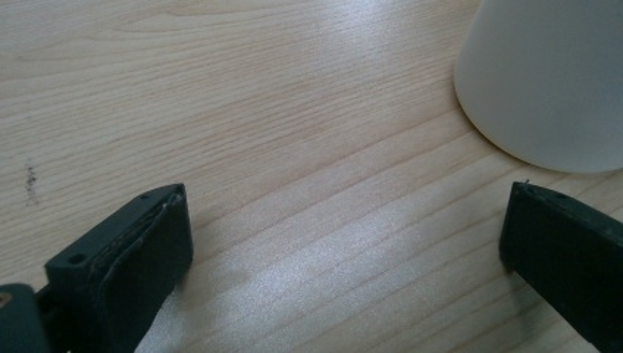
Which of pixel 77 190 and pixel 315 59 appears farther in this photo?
pixel 315 59

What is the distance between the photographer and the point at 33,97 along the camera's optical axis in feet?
0.403

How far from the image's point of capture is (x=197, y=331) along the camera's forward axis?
8.9cm

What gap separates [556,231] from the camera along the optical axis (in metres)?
0.071

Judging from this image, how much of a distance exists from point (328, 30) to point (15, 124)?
0.419 ft

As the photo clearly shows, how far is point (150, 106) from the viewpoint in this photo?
4.76 inches

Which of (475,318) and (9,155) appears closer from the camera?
(475,318)

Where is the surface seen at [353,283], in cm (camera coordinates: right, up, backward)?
(1.2, -3.2, -9.5)

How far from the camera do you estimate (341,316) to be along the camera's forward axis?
91 millimetres

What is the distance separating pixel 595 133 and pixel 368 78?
0.075 m

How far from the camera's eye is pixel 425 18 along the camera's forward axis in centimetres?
14.4

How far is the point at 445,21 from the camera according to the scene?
144mm

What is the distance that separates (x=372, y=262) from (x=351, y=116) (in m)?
0.054

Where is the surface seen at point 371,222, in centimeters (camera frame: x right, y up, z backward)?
(1.9, -1.5, -10.3)

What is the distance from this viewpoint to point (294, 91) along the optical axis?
0.411ft

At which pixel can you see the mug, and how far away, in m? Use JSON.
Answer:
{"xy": [548, 81], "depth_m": 0.088}

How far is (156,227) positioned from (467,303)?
0.087m
